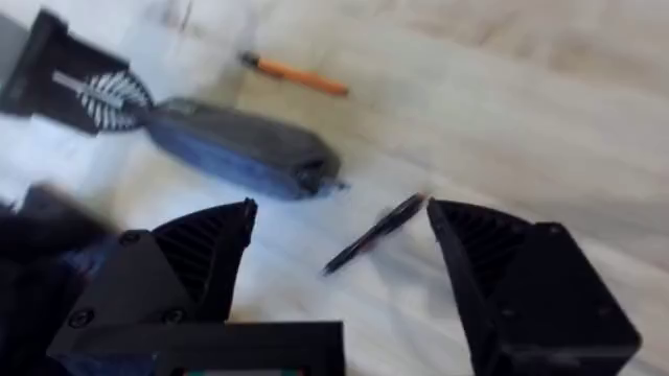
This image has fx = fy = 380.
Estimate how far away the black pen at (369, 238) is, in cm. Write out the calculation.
Actual span: about 13.5 cm
Opposite edges: (324, 274), (424, 196)
Apparent span = sqrt((424 - 324)^2 + (274 - 196)^2) = 127 px
Distance from the camera = focal length * actual span / apparent span = 380 * 13.5 / 127 = 40.4 cm
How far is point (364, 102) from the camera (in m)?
0.42
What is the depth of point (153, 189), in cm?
50.3
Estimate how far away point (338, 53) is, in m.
0.43
